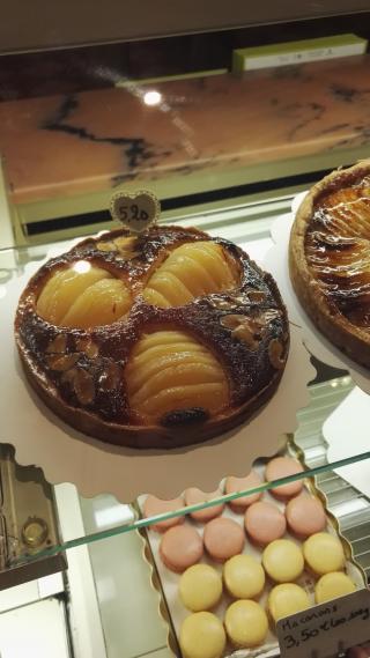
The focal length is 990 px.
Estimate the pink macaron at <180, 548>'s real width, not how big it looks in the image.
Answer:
0.040 metres or so.
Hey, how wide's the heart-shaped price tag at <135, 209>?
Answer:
I'd say 0.040 metres.
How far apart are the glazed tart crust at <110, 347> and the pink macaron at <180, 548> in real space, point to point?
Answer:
About 0.198 metres, straight-line.
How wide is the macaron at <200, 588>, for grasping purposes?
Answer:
My estimate is 0.039 metres.
